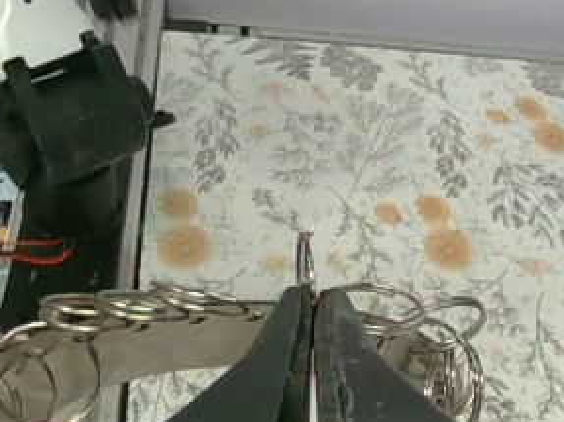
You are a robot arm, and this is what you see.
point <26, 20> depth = 17.4 in.
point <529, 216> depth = 24.6 in.
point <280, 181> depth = 24.3 in.
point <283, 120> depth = 26.1 in.
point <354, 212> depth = 23.8 in.
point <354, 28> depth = 32.1 in.
